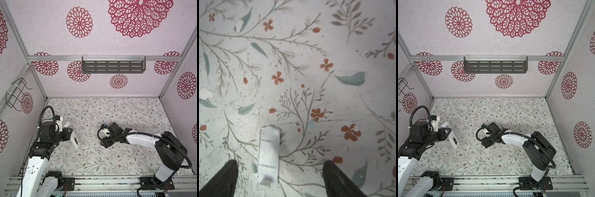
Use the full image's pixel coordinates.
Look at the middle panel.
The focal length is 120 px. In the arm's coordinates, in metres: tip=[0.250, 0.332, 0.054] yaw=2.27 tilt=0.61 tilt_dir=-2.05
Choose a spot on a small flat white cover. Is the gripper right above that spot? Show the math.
Small flat white cover: at (269, 154)
Going straight down, the gripper lands at: (287, 152)
Gap right in the image ≈ -0.021 m
Gap up in the image ≈ -0.003 m
Image right, in the arm's axes = (cos(yaw), sin(yaw)) = (cos(2.27), sin(2.27)) = (-0.644, 0.765)
Image up, in the arm's axes = (-sin(yaw), cos(yaw)) = (-0.765, -0.644)
Move = gap right * image right + gap up * image up = -0.021 * (-0.644, 0.765) + (-0.003) * (-0.765, -0.644) = (0.016, -0.014) m
Goal = tip + move = (0.250, 0.332) + (0.016, -0.014) = (0.266, 0.318) m
Length of the move = sqrt(0.016^2 + (-0.014)^2) = 0.021 m
Lined up (within 0.02 m)? 0.021 >= 0.02, so no
